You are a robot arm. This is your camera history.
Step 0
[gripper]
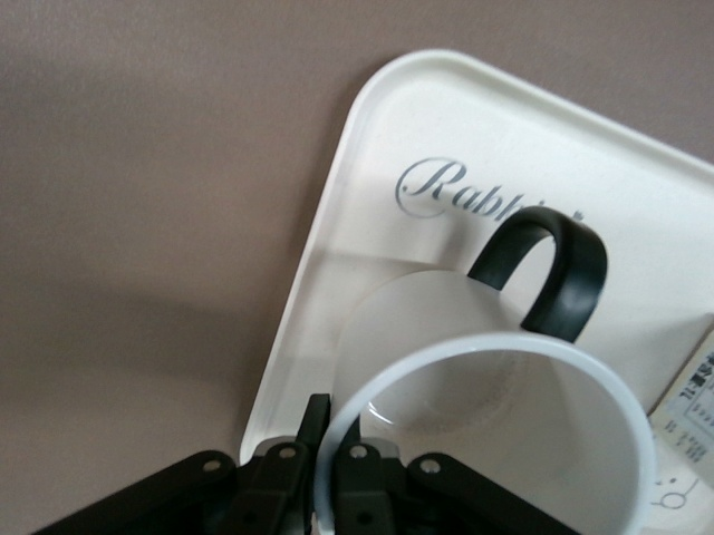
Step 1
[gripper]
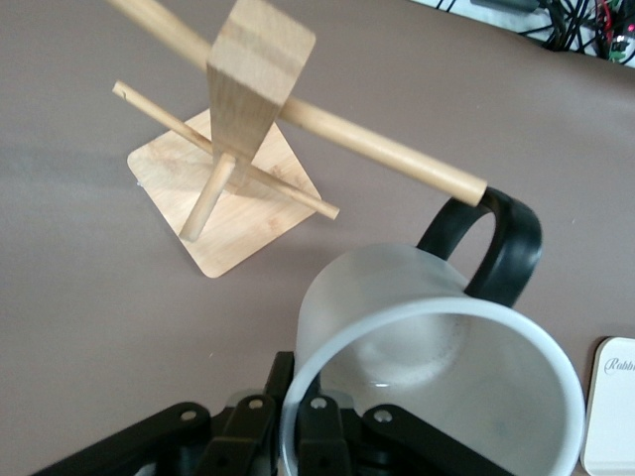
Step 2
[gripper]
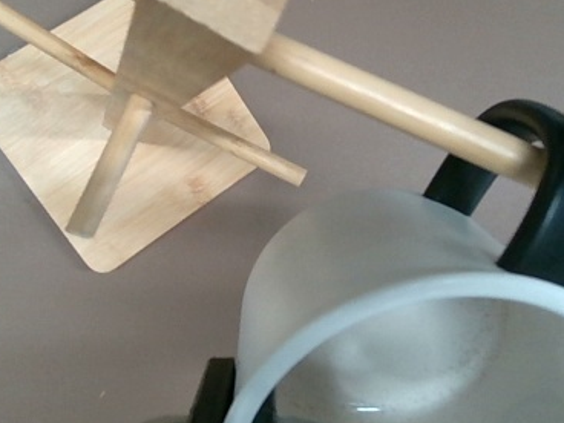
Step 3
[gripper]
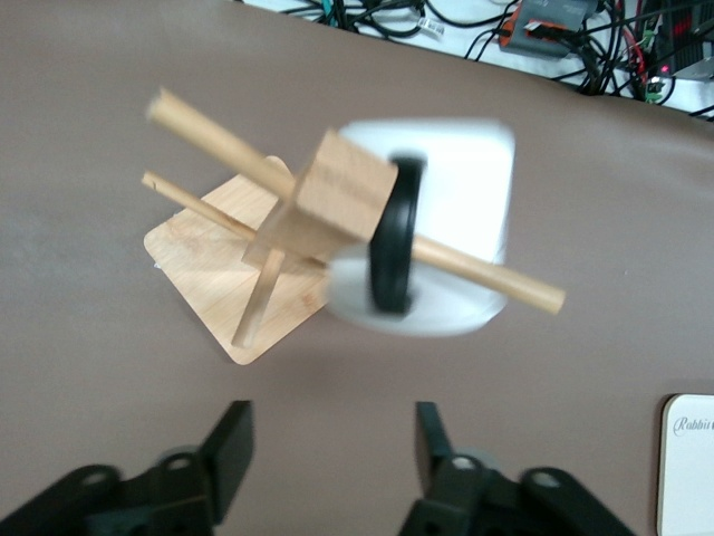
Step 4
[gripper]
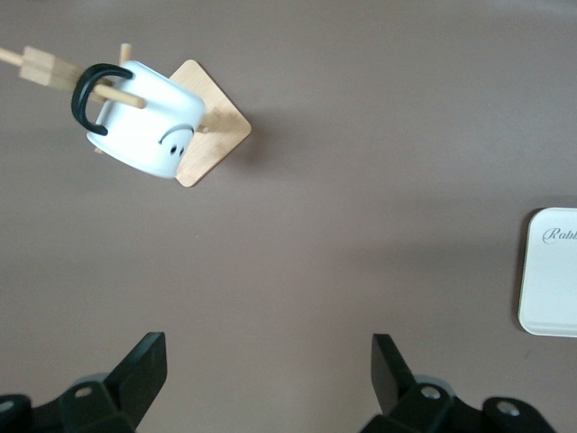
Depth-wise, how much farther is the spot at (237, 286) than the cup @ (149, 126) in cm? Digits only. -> 32.2
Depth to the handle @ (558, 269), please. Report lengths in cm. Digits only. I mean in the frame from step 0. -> 11.3
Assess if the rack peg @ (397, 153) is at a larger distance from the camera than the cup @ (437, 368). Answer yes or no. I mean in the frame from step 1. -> no
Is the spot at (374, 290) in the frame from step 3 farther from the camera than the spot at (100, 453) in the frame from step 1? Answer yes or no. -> yes
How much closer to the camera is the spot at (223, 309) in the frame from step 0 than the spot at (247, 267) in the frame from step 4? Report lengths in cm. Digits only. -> 44.8
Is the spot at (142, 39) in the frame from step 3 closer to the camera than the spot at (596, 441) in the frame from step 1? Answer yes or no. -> yes
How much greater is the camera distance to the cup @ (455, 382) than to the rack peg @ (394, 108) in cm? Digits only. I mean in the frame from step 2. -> 5.8
